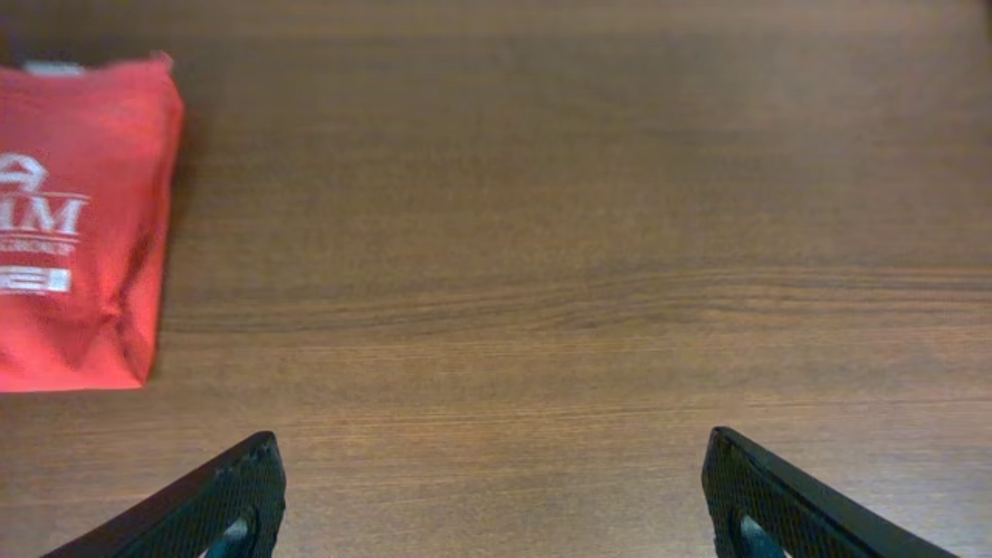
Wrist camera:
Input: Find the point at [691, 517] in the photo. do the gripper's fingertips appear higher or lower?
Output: Higher.
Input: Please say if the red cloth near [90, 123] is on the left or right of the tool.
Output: Left.
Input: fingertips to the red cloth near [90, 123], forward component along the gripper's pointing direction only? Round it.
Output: 29 cm.
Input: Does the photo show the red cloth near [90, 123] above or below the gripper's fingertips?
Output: Above.
